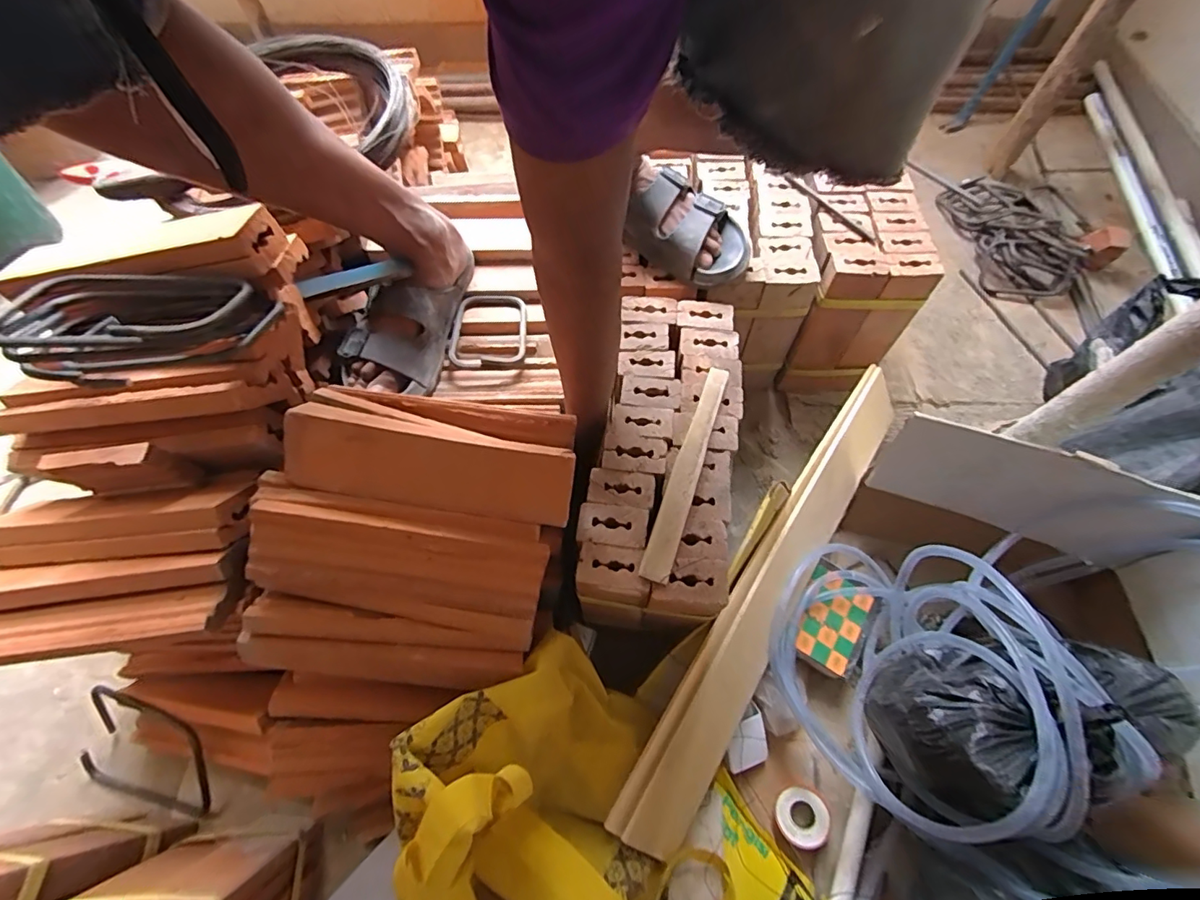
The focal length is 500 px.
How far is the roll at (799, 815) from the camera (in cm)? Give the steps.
Endpoints: (802, 786), (802, 850)
Real size ≈ 6.8 cm
Size in the image = 850 - 786 = 64 px
Depth = focal length × real size / size in the image = 500 × 6.8 / 64 = 53.1 cm
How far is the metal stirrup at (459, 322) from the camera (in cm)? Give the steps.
Endpoints: (450, 334), (527, 334)
Real size ≈ 9.4 cm
Size in the image = 527 - 450 = 77 px
Depth = focal length × real size / size in the image = 500 × 9.4 / 77 = 61.0 cm
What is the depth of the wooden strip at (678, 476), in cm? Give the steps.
Endpoints: (716, 367), (651, 582)
Real size ≈ 21.8 cm
Size in the image = √((716 - 651)² + (582 - 367)²) = 225 px
Depth = focal length × real size / size in the image = 500 × 21.8 / 225 = 48.4 cm
